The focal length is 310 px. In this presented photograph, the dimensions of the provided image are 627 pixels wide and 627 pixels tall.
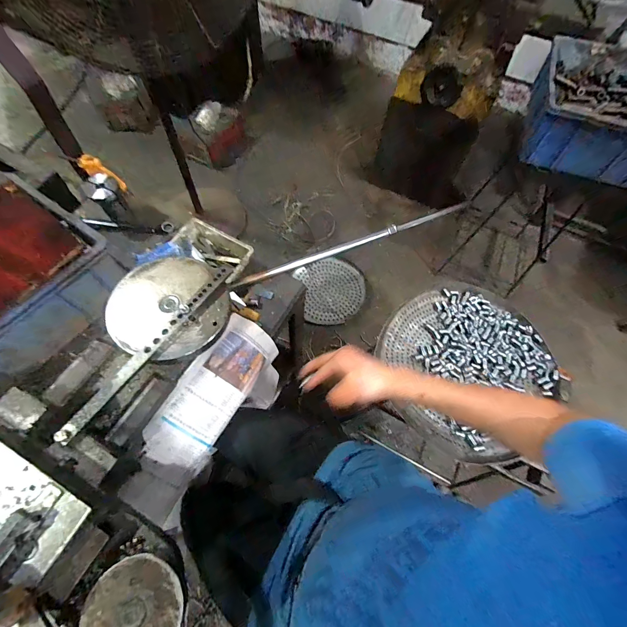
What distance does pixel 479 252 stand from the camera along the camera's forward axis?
5.381 ft

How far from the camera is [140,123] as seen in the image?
2111 millimetres

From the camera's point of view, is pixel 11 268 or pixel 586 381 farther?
pixel 586 381

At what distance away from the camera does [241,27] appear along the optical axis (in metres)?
1.965

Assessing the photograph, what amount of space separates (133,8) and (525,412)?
2.645 m

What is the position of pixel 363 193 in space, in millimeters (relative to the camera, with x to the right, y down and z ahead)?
(288, -689, 1790)

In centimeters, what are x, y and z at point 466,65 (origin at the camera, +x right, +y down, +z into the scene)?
(61.4, -99.6, 125.0)

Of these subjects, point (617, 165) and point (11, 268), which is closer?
point (11, 268)

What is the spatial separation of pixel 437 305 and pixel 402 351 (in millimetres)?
156

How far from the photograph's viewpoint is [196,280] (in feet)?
1.775

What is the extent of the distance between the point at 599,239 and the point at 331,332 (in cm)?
159.8

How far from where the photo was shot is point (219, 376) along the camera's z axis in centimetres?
56.8

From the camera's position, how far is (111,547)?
36.2 cm

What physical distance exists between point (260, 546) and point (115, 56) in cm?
261.3

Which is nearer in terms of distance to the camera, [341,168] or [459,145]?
[459,145]

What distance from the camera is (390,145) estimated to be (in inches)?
68.22

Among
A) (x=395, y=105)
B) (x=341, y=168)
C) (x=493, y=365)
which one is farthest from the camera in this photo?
(x=341, y=168)

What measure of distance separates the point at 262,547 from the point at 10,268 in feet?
2.123

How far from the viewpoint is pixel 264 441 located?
0.575 metres

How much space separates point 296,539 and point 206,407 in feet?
0.836

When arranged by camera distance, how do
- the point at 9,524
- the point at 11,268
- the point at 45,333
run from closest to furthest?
the point at 9,524, the point at 11,268, the point at 45,333

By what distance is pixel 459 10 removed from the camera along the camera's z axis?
1.183 m

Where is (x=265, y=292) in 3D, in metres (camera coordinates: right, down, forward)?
(-0.106, -0.047, 0.684)
